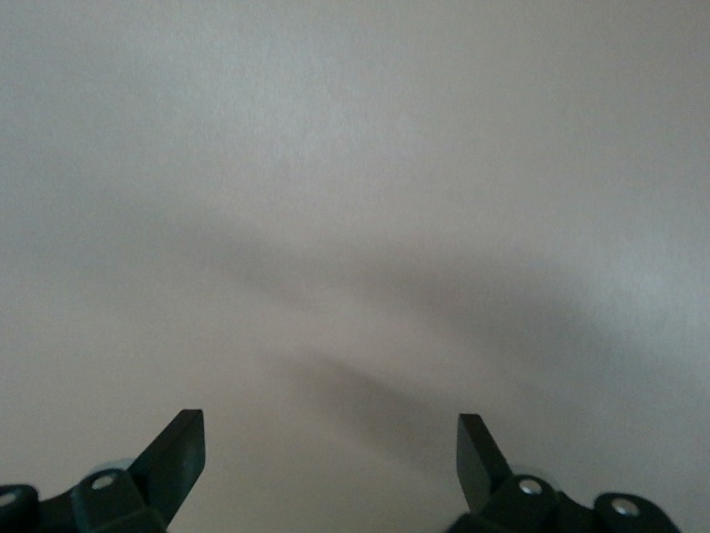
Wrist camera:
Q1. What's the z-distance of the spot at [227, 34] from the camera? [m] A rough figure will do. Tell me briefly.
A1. Relative to the camera, the spot at [227, 34] sits at a depth of 0.25 m.

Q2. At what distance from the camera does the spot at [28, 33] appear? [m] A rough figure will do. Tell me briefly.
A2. In this image, the depth of the spot at [28, 33] is roughly 0.25 m.

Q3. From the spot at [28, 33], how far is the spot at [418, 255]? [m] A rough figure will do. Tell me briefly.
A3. The 3D distance between the spot at [28, 33] and the spot at [418, 255] comes to 0.27 m.

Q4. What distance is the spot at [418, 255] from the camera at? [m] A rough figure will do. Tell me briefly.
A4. The distance between the lens and the spot at [418, 255] is 0.26 m.

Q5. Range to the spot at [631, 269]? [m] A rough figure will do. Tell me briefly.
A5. The z-distance from the camera to the spot at [631, 269] is 0.25 m.

